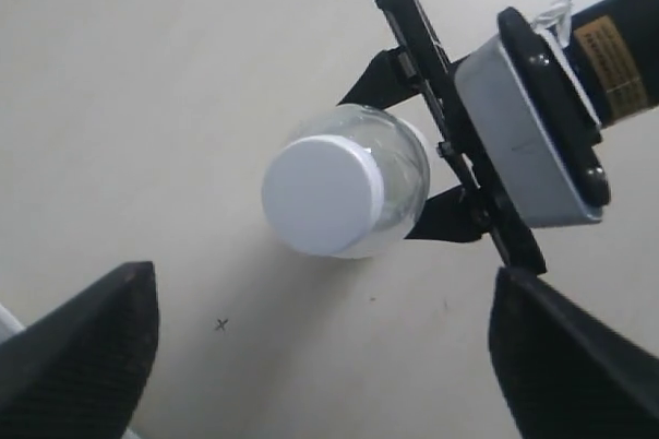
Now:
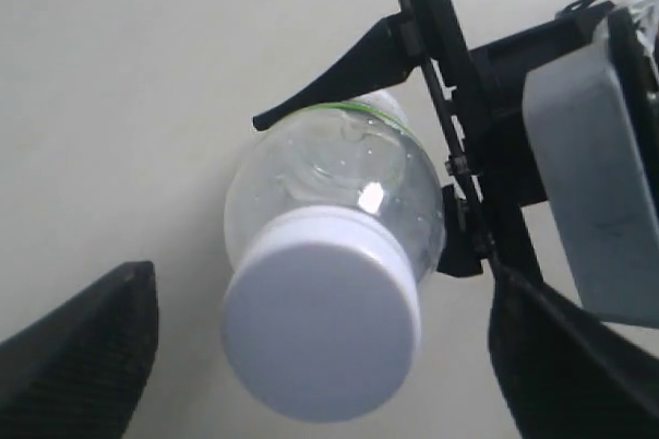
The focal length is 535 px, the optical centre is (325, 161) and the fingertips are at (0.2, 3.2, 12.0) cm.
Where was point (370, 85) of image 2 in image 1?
[378, 99]
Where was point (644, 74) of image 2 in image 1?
[523, 46]
